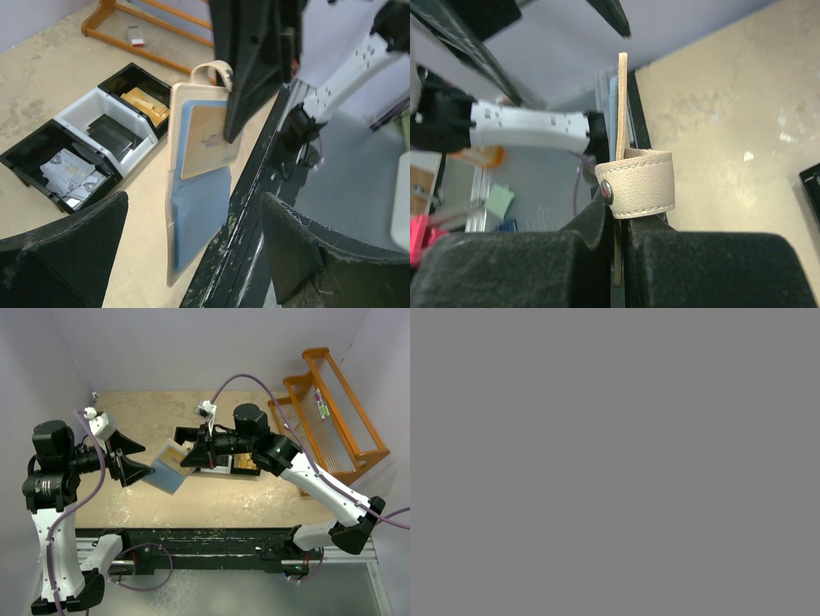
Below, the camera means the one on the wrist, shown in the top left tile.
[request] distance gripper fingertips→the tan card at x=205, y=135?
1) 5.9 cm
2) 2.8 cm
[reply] 1
